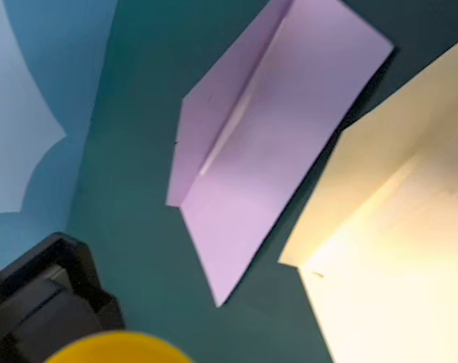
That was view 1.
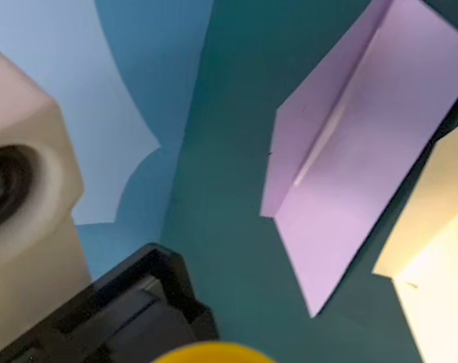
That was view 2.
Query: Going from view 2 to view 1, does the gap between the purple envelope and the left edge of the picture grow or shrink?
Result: shrink
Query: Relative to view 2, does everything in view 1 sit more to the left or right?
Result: left
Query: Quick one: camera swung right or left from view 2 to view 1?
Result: right
